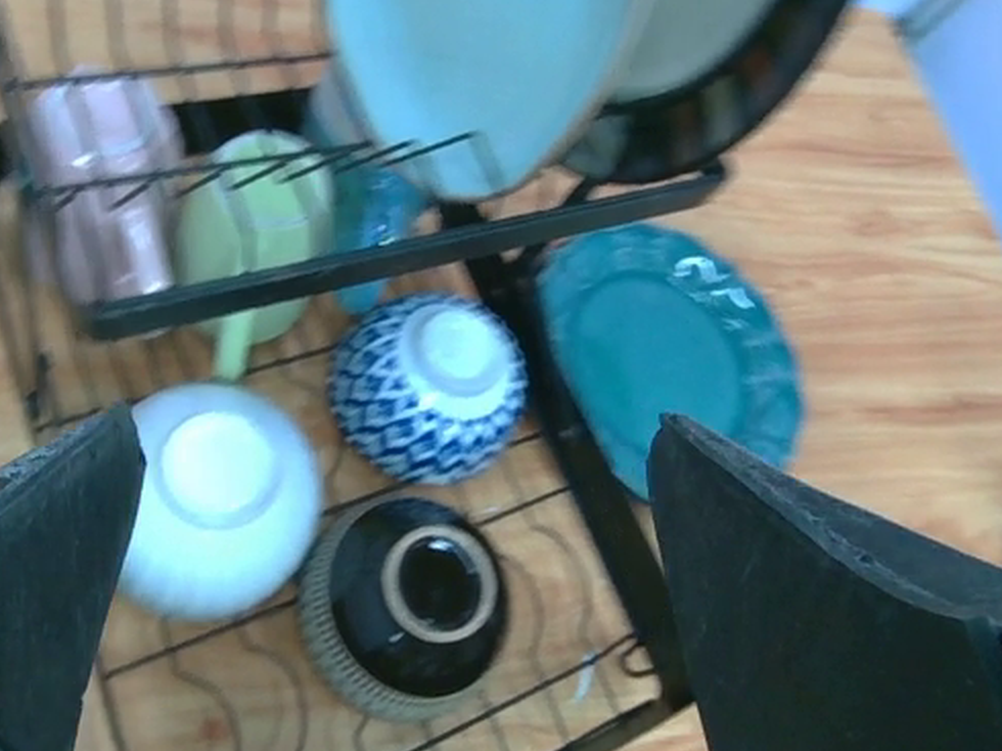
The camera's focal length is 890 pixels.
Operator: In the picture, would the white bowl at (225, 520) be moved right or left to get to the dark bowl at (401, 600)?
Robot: right
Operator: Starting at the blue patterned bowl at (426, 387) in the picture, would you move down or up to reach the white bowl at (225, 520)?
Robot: down
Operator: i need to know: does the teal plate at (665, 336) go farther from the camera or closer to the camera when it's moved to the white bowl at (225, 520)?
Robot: closer
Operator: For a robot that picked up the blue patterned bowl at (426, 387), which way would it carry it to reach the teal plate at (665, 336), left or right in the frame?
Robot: right
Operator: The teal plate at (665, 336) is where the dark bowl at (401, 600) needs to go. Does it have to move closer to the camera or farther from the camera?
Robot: farther
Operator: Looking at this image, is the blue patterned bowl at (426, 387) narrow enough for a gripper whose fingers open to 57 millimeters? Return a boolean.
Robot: false
